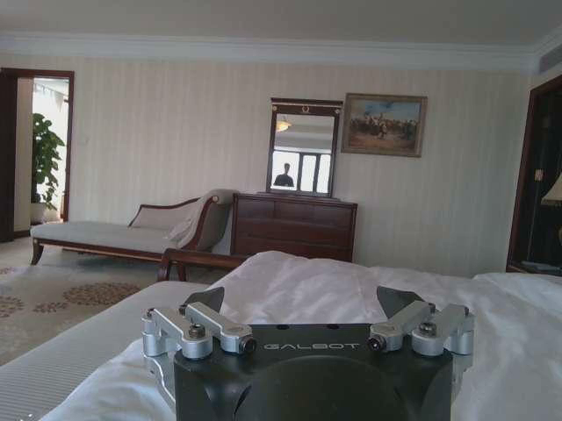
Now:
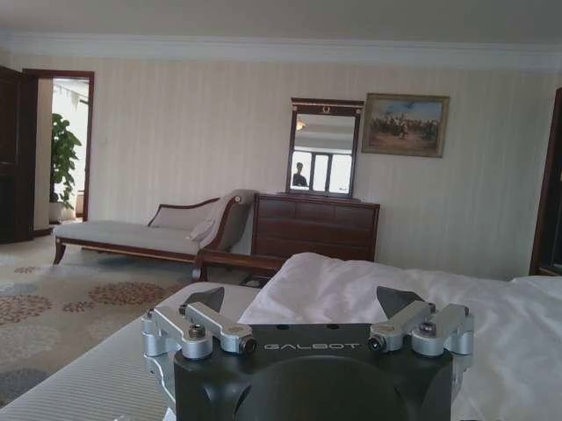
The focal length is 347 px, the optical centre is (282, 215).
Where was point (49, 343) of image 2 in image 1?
[15, 344]
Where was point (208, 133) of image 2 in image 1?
[189, 133]
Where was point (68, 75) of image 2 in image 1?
[47, 75]
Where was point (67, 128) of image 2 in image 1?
[49, 128]
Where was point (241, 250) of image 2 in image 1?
[221, 250]
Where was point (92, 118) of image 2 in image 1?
[72, 118]
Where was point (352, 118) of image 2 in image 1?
[331, 118]
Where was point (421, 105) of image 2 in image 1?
[399, 105]
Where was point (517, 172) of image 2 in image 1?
[494, 171]
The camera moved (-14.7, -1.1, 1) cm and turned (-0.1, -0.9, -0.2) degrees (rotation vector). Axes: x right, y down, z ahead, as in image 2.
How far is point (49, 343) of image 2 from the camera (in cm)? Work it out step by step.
Match in image 1: (15, 344)
Lens distortion: small
With the camera's turn undone = (15, 344) rotated by (0.1, 0.9, 0.2) degrees = (23, 341)
Disparity in x = 23 − 49 = -26 px
Pixels from centre = 23 − 282 = -259 px
Depth = (focal length × move right − pixels from centre × move ahead) ÷ disparity = (347 × (-14.7) − (-259) × 1) ÷ (-26) = (-5100.9 − (-259)) ÷ (-26) = -4841.9 ÷ (-26) = 186.2 cm
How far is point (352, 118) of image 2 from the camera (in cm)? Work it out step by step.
Match in image 1: (331, 118)
Lens distortion: small
With the camera's turn undone = (331, 118) rotated by (0.1, 0.9, 0.2) degrees = (337, 117)
Disparity in x = 337 − 352 = -15 px
Pixels from centre = 337 − 282 = 55 px
Depth = (focal length × move right − pixels from centre × move ahead) ÷ disparity = (347 × (-14.7) − 55 × 1) ÷ (-15) = (-5100.9 − 55) ÷ (-15) = -5155.9 ÷ (-15) = 343.7 cm
